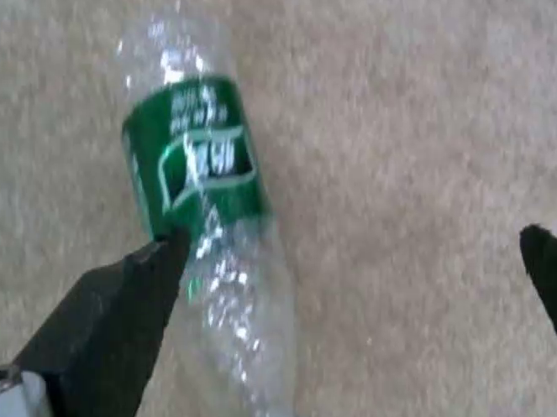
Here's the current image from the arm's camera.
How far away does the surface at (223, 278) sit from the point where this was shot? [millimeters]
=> Roughly 182 millimeters.
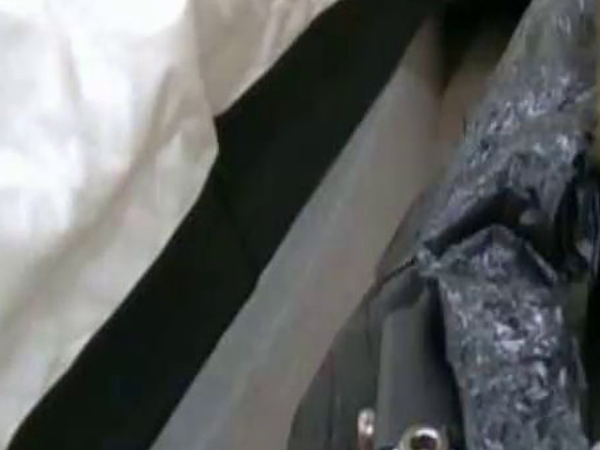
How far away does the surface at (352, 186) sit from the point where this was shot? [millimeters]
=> Roughly 705 millimeters.
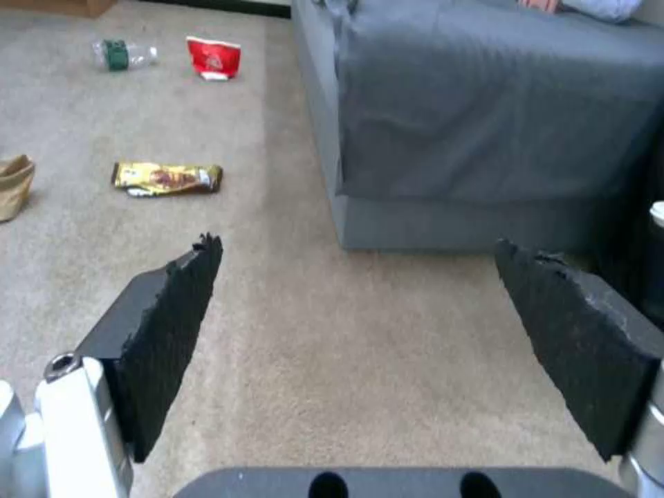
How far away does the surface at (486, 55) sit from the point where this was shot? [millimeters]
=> Roughly 444 millimeters.
